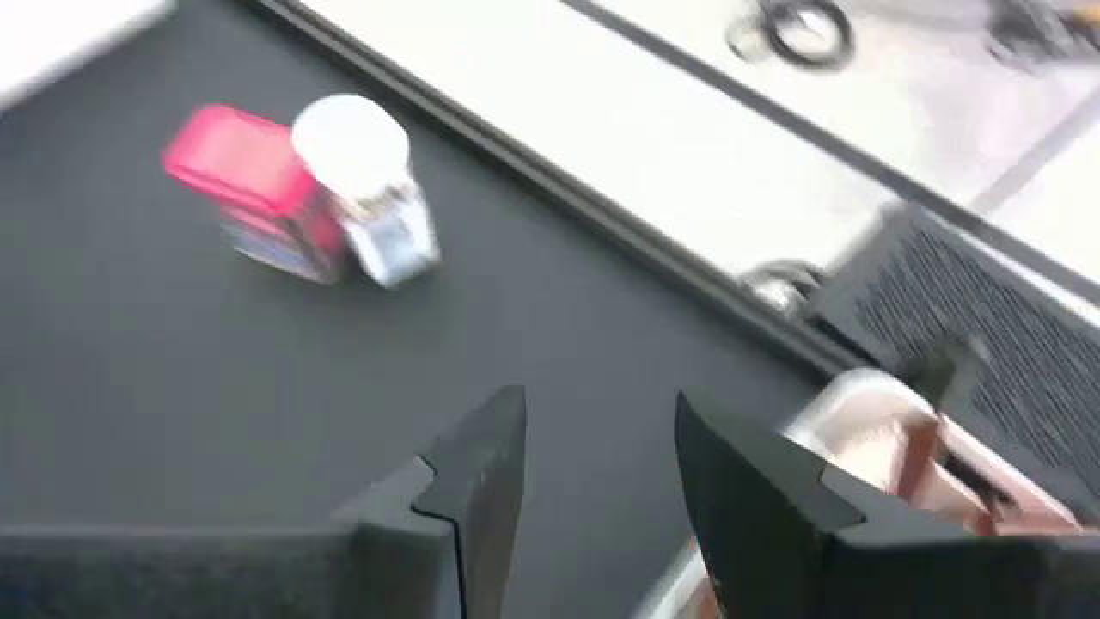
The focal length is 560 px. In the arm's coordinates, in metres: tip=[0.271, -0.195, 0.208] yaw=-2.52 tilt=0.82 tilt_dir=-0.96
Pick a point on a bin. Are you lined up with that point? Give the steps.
Bin: at (894, 456)
Going straight down, the gripper lands at: (564, 519)
Error right in the picture: about 0.123 m
Error up in the picture: about 0.013 m
Picture right, in the arm's axes = (cos(yaw), sin(yaw)) = (cos(-2.52), sin(-2.52)) = (-0.813, -0.582)
Picture up, in the arm's axes = (-sin(yaw), cos(yaw)) = (0.582, -0.813)
Move = error right * picture right + error up * picture up = 0.123 * (-0.813, -0.582) + 0.013 * (0.582, -0.813) = (-0.092, -0.082) m
New position = tip + move = (0.271, -0.195) + (-0.092, -0.082) = (0.179, -0.277) m
Distance to move = sqrt((-0.092)^2 + (-0.082)^2) = 0.123 m
Lined up (within 0.02 m)? 0.123 >= 0.02, so no
